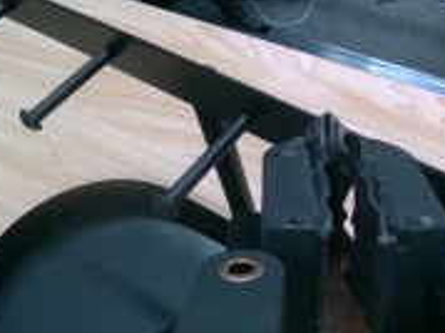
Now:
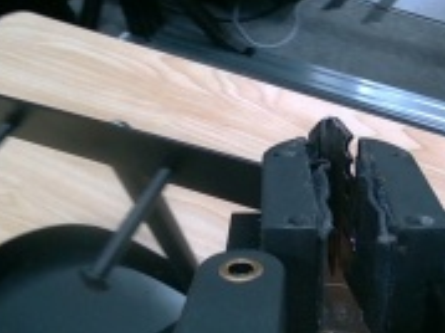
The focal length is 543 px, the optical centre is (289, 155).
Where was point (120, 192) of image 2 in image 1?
[164, 151]
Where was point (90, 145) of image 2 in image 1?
[180, 85]
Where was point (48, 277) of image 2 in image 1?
[96, 230]
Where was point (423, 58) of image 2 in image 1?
[438, 40]
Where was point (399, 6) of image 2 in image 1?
out of view
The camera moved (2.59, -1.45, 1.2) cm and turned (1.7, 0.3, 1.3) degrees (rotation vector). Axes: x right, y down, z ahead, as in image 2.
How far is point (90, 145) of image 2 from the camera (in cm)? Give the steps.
Same point in image 1: (180, 85)
Lens distortion: small
With the camera's turn undone = (180, 85) rotated by (-1.7, -0.3, -1.3) degrees = (176, 104)
Disparity in x = 176 - 90 = 86 px
Pixels from centre = 176 - 289 = -113 px
Depth = (focal length * move right - pixels from centre * move ahead) / disparity = (543 * 2.59 - (-113) * 1.2) / 86 = (1406.37 - (-135.6)) / 86 = 1541.97 / 86 = 17.9 cm
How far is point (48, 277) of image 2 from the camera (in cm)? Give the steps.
Same point in image 1: (96, 230)
Lens distortion: small
With the camera's turn undone = (96, 230) rotated by (-1.7, -0.3, -1.3) degrees = (94, 251)
Disparity in x = 94 - 48 = 46 px
Pixels from centre = 94 - 289 = -195 px
Depth = (focal length * move right - pixels from centre * move ahead) / disparity = (543 * 2.59 - (-195) * 1.2) / 46 = (1406.37 - (-234)) / 46 = 1640.37 / 46 = 35.7 cm
